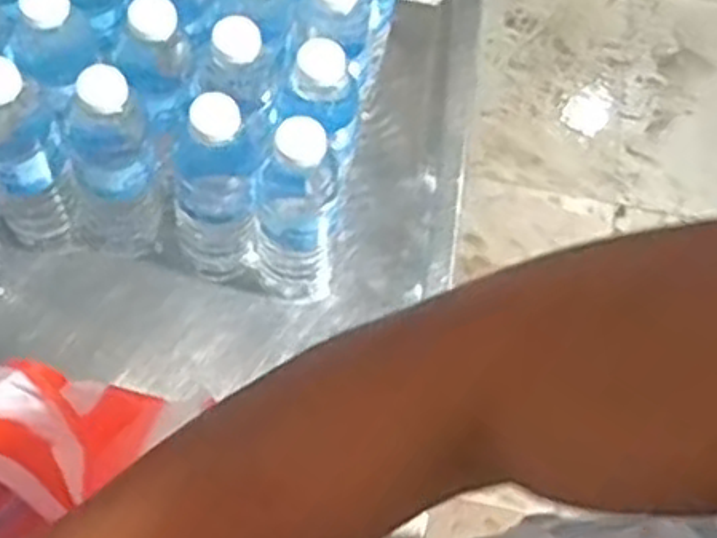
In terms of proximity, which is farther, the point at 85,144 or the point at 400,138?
the point at 400,138

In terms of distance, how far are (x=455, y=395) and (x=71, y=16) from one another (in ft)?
1.415

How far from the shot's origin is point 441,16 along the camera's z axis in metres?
0.920

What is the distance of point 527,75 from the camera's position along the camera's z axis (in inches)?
75.09

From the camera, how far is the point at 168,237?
0.786 metres

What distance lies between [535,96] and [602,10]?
0.248 metres

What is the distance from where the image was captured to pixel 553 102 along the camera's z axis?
1892mm

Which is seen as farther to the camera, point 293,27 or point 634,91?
point 634,91

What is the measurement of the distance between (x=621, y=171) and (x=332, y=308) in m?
1.169

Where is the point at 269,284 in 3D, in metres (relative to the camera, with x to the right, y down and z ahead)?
(-0.072, 0.013, 0.794)

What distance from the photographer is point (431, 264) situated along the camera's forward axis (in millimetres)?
815

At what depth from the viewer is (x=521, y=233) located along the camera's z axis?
1807 mm

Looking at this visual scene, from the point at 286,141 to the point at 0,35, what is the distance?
22.5cm

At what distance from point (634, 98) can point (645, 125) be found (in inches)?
2.33

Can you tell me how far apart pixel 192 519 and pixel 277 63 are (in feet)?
1.402

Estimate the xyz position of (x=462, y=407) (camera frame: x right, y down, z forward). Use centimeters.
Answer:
(3.7, 5.0, 36.5)

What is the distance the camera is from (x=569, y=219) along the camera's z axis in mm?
1812

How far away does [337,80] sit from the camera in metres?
0.658

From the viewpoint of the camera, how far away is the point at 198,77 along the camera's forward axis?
27.76 inches

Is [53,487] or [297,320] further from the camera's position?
[297,320]

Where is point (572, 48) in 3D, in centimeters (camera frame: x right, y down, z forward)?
(40.9, -42.4, 194.2)

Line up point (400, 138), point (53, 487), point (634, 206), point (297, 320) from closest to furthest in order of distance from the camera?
point (53, 487) < point (297, 320) < point (400, 138) < point (634, 206)

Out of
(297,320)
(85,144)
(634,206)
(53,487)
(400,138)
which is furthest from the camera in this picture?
(634,206)
